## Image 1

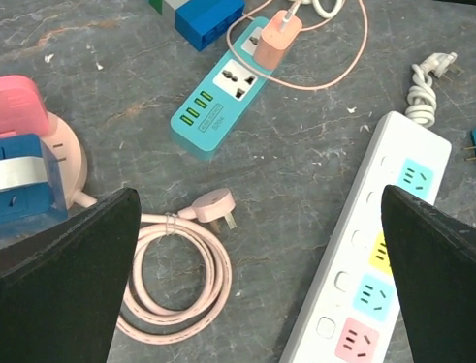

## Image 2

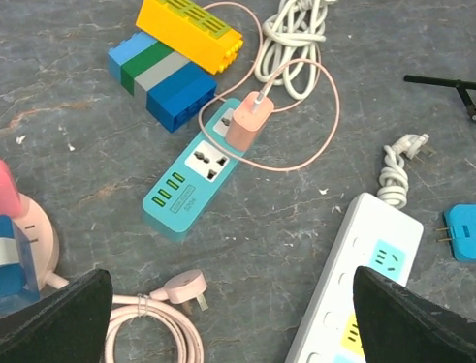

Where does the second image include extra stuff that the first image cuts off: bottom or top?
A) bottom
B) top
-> B
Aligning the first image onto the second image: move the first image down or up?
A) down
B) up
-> A
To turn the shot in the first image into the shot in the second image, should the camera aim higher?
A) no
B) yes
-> B
